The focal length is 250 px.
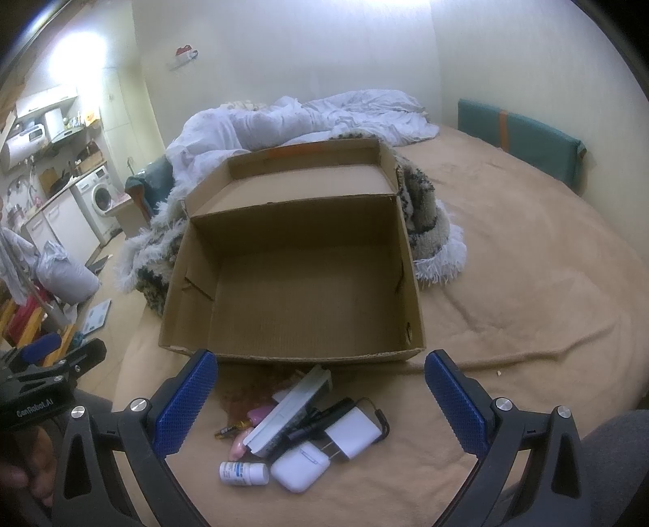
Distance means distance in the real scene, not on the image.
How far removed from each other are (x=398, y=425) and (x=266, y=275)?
0.28 meters

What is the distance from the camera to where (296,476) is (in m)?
0.18

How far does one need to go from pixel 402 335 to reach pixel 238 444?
226 mm

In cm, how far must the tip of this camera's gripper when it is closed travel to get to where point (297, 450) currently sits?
15.4

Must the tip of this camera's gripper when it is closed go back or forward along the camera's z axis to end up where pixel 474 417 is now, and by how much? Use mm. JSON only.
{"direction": "back", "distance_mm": 69}

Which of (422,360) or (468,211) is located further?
(468,211)

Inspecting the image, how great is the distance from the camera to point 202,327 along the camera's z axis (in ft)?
1.07

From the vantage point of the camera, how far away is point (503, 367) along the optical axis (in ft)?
0.78

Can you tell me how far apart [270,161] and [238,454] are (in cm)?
45.9

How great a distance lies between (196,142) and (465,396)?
0.79 meters

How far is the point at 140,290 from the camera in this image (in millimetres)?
415

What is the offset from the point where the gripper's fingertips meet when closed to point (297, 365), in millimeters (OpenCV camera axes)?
(-31, 64, 157)

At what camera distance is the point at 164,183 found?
553mm

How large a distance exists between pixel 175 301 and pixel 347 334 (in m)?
0.22

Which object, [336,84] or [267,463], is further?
[336,84]

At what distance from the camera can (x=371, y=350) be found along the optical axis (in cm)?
29.9

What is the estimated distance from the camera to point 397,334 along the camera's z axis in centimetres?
30.3

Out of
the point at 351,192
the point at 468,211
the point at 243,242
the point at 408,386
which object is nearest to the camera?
the point at 408,386

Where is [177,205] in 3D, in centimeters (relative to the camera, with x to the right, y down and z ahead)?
(-26.3, -13.7, 37.9)

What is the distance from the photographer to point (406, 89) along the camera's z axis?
130.9cm

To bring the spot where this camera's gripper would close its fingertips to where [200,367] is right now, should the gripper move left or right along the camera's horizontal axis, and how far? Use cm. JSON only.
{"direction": "left", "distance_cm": 5.2}

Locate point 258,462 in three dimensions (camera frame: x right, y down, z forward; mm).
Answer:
(-68, 191, 205)

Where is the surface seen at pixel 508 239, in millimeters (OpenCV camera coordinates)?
(384, -87, 406)

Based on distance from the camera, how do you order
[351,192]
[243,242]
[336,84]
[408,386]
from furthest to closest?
[336,84] > [243,242] > [351,192] > [408,386]

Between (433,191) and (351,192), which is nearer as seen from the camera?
(351,192)

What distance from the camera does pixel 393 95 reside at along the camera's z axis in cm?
125.1

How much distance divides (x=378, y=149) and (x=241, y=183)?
9.94 inches
